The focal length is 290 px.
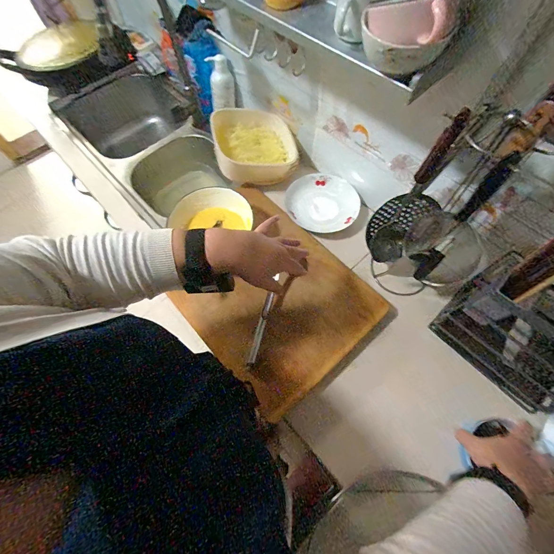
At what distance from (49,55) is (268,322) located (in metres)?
1.193

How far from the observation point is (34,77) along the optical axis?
3.573ft

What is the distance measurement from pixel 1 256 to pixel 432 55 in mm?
514

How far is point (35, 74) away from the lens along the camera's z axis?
3.512 feet

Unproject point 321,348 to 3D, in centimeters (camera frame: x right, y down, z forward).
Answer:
(9.2, 14.8, 60.1)

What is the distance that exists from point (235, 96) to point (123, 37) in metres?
0.528

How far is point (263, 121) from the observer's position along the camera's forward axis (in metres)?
0.822

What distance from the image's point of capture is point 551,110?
0.434 meters

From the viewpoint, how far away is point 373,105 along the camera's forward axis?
0.568 m

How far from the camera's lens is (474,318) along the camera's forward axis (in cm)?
52.9

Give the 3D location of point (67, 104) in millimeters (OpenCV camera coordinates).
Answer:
(-802, -661, 1111)

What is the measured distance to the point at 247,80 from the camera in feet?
2.745

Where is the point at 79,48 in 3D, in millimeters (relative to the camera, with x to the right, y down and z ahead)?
(-653, -754, 956)

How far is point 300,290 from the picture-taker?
2.102ft

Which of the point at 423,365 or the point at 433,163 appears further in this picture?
the point at 423,365

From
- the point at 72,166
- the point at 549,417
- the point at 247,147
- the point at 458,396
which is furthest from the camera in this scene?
the point at 72,166

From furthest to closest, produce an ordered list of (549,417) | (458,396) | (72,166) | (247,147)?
(72,166), (247,147), (458,396), (549,417)

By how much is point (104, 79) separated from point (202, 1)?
2.307 ft

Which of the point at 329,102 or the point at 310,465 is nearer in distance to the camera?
the point at 310,465

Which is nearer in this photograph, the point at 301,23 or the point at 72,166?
the point at 301,23

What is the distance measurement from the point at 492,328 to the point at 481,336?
0.156ft

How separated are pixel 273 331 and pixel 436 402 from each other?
0.417 metres

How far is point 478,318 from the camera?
0.523m
